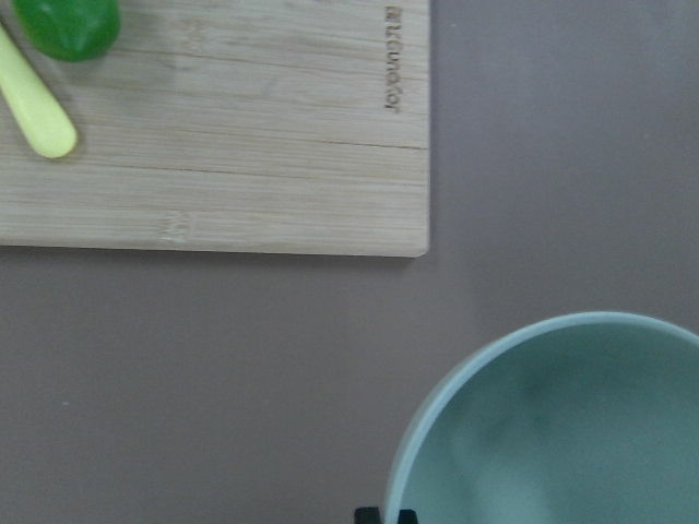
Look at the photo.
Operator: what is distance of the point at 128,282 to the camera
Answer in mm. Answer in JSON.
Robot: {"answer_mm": 286}
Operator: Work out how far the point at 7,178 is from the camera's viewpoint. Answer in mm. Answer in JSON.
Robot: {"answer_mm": 263}
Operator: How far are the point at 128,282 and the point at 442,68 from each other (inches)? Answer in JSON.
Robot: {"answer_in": 9.7}
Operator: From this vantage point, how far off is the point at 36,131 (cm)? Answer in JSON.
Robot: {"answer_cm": 26.5}
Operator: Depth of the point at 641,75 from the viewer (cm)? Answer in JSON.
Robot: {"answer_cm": 38.9}
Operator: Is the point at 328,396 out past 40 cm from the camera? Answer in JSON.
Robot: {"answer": false}
